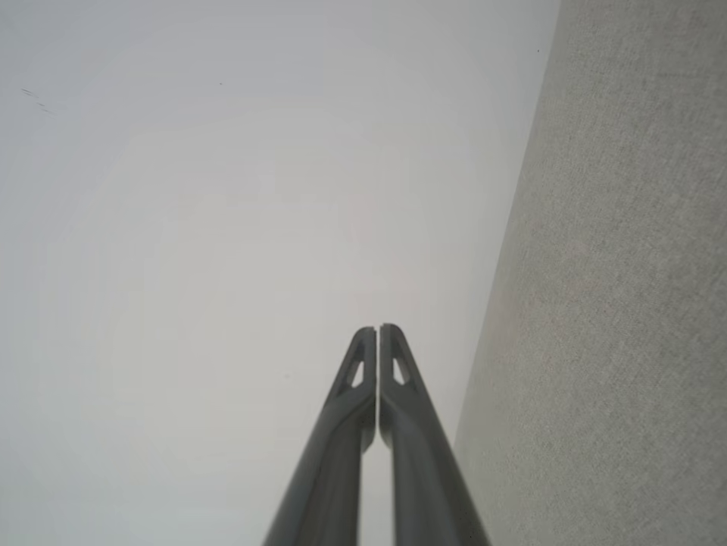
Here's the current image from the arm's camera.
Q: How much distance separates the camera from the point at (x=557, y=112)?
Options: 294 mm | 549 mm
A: 294 mm
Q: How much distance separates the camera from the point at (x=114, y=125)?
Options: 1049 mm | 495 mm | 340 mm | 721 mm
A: 495 mm
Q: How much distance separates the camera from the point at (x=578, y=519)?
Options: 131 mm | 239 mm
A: 239 mm
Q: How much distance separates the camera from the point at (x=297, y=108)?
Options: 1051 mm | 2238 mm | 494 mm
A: 494 mm
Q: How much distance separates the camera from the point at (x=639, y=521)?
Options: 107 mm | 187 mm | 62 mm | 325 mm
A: 187 mm
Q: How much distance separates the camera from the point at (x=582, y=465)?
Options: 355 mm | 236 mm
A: 236 mm
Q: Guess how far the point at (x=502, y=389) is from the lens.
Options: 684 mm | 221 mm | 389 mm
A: 389 mm
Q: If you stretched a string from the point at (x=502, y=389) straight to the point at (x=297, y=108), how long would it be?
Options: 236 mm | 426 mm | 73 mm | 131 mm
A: 426 mm
